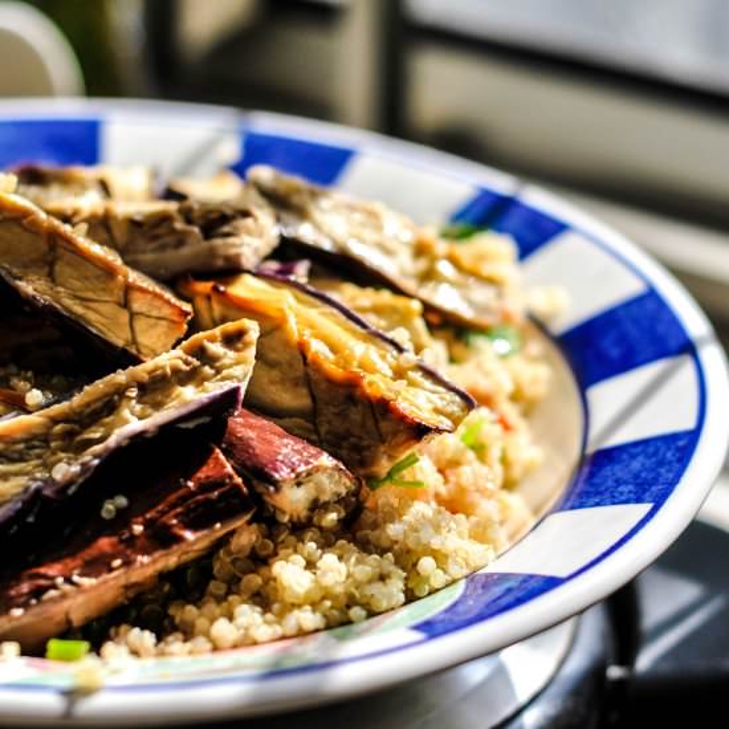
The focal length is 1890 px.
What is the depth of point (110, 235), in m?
0.443
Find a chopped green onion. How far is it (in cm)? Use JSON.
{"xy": [395, 473], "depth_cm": 42.0}
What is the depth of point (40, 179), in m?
0.479
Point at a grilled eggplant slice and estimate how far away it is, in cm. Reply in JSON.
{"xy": [332, 373], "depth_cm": 41.0}
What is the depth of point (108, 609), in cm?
38.5
